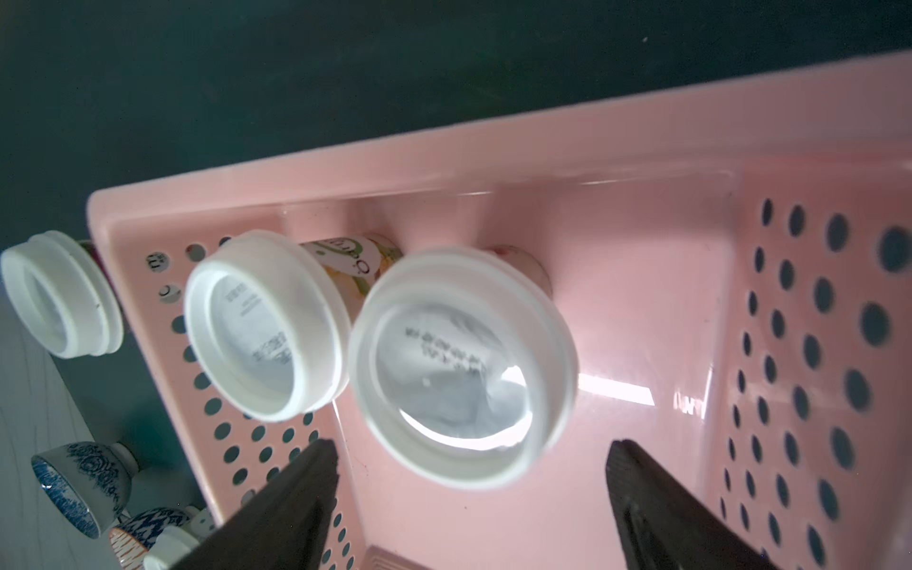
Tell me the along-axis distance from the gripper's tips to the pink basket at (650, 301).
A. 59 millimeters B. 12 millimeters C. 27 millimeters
A
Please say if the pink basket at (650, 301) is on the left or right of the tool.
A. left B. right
B
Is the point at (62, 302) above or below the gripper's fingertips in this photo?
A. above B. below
A
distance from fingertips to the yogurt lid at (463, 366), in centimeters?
2.6 centimeters.
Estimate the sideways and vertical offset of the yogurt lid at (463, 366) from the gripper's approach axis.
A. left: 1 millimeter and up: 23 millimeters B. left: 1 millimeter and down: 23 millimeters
A
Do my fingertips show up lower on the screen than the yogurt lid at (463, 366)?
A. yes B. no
A
